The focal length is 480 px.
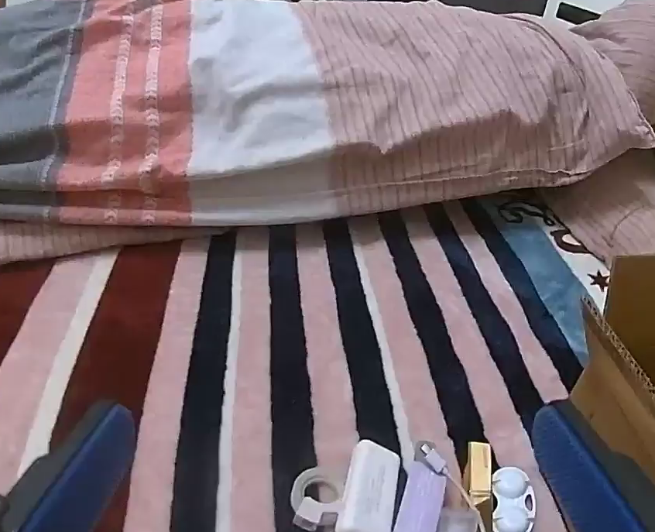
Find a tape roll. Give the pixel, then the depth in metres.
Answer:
(317, 496), 0.302 metres

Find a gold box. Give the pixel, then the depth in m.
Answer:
(480,475), 0.306 m

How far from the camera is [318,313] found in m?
0.460

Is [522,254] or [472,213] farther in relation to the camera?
[472,213]

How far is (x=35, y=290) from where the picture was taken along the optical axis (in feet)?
1.458

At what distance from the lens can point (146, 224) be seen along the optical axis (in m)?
0.503

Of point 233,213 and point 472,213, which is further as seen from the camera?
point 472,213

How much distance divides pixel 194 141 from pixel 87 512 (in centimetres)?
48.0

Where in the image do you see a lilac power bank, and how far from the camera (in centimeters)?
[413, 526], 25.3 centimeters

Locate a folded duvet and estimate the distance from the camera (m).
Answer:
(197, 112), 0.517 m

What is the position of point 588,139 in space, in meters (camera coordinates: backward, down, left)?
(-0.529, -0.163, -0.334)

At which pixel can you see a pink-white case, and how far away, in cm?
[369,494], 28.2 cm

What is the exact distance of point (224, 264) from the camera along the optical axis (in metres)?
0.516

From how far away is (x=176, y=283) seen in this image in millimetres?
481

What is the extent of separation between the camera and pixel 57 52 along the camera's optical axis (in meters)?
0.501

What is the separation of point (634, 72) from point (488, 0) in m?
0.953

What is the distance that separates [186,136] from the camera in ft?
1.675

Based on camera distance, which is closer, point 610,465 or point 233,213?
point 610,465

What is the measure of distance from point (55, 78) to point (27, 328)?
0.312 meters

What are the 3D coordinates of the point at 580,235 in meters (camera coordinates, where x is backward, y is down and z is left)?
(-0.582, -0.042, -0.345)

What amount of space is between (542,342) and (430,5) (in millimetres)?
495

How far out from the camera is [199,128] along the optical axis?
51.5cm
